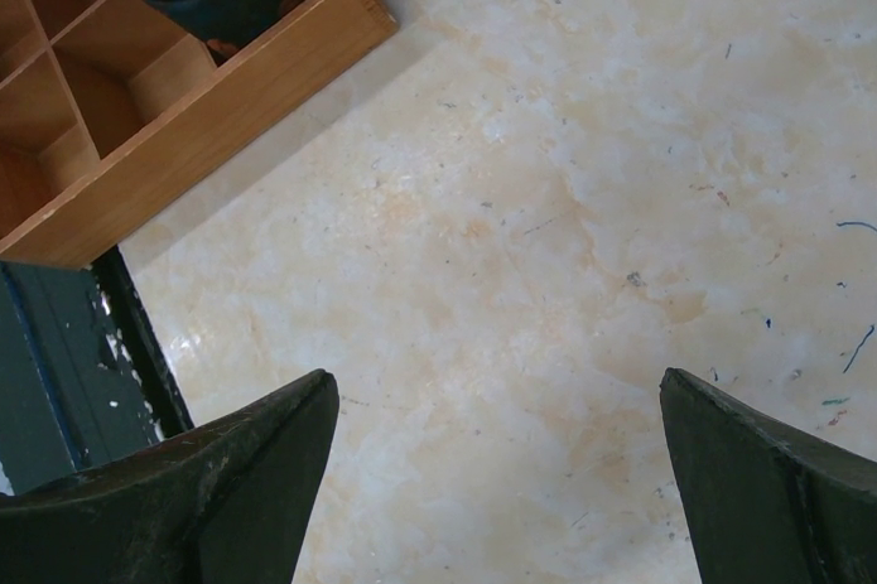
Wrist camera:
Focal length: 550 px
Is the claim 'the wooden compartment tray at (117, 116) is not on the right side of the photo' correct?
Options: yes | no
yes
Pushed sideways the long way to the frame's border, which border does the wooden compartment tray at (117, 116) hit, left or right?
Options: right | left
right
